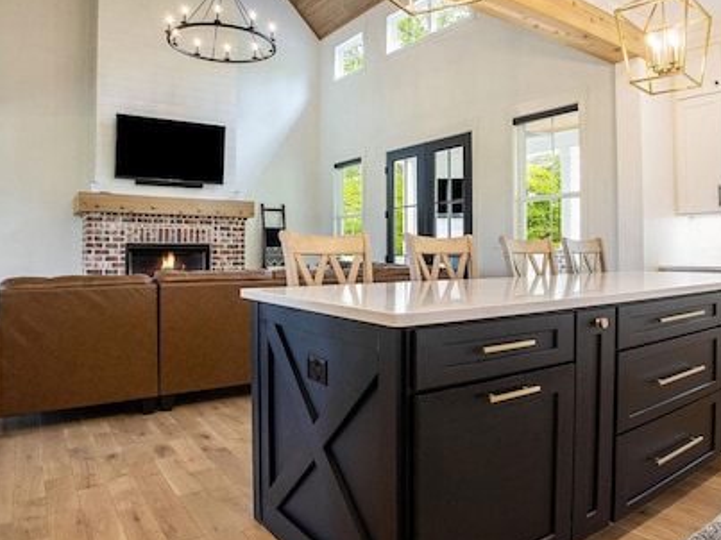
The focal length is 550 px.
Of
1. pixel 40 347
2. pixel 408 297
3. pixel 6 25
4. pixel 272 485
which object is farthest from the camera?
pixel 6 25

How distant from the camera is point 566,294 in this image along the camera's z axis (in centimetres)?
175

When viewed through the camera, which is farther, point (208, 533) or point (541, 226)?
point (541, 226)

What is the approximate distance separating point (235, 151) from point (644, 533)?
705 cm

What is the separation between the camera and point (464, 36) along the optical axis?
20.2 ft

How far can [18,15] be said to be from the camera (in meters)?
7.24

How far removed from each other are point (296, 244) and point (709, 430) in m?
1.96

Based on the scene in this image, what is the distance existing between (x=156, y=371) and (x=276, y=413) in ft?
6.32

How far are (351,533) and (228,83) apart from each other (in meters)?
7.26

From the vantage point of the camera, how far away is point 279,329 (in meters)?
1.92

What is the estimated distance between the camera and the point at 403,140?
7.12 m

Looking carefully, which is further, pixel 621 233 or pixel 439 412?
pixel 621 233

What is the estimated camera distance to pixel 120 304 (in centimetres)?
355

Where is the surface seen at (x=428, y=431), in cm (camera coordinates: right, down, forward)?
(17, 40, 136)

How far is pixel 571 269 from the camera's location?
3.30m

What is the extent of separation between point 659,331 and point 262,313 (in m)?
1.45

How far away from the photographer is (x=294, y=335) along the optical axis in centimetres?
182

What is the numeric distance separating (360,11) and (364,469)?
780 cm

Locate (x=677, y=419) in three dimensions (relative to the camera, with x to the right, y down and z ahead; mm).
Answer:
(1253, 594, 2048)

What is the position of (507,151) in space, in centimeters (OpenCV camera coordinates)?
(155, -125, 563)

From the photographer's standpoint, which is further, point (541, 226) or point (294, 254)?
point (541, 226)

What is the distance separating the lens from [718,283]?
7.39ft

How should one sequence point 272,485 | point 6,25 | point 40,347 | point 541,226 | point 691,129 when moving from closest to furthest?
point 272,485, point 40,347, point 691,129, point 541,226, point 6,25
